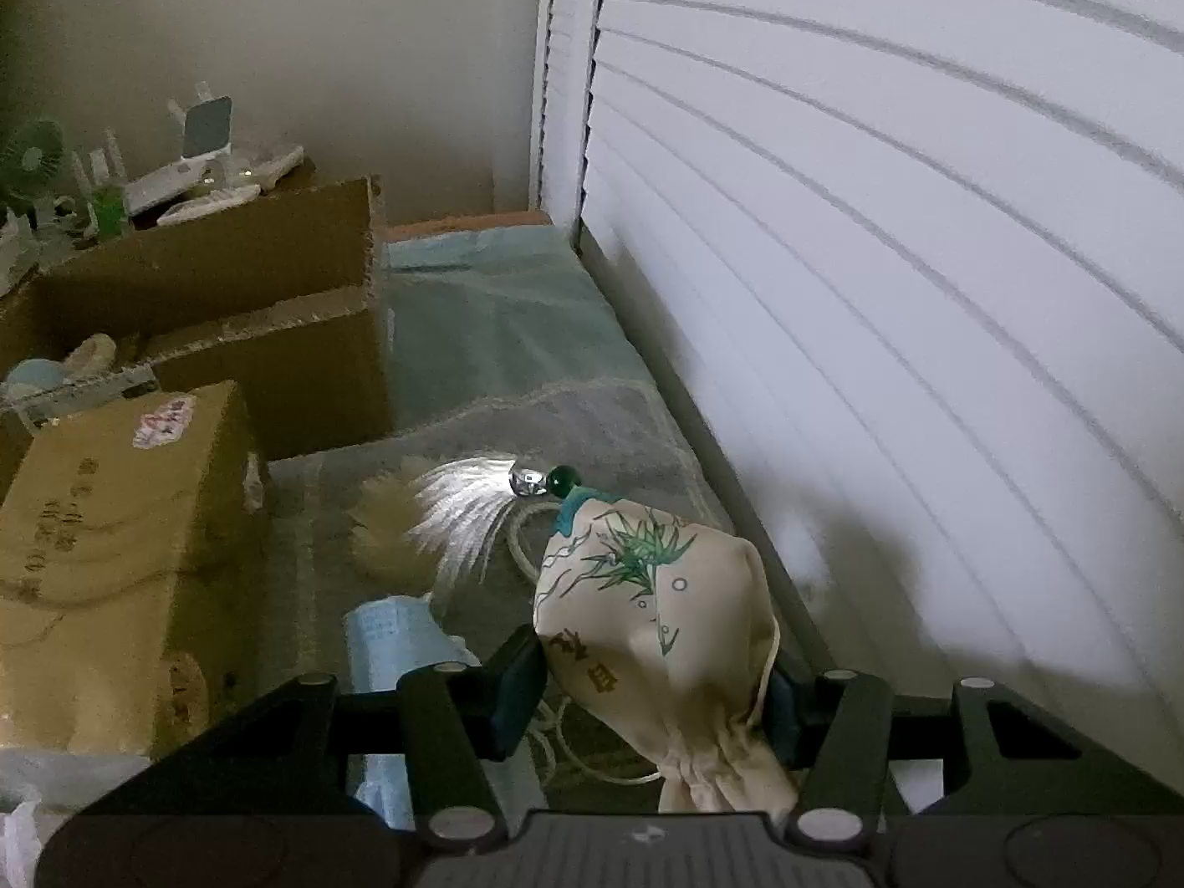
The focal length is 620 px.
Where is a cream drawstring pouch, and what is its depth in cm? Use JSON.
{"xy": [661, 595], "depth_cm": 11.2}
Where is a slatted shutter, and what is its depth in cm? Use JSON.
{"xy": [1004, 261], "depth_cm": 10.7}
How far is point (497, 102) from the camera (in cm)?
74.3
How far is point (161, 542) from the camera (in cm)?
12.1
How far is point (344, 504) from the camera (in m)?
0.210
